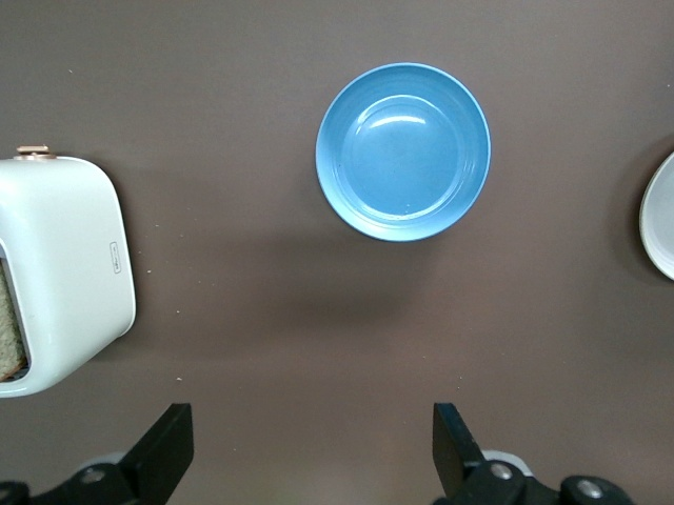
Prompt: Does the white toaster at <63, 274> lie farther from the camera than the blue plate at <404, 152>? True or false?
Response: false

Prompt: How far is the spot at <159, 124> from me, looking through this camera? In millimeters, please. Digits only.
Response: 481

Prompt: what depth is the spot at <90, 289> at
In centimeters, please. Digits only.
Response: 43.1

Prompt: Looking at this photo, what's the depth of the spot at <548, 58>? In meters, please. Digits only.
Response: 0.458

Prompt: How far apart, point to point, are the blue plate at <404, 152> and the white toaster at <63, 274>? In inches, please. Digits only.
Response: 15.1

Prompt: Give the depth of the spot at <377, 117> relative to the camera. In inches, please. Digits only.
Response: 18.6

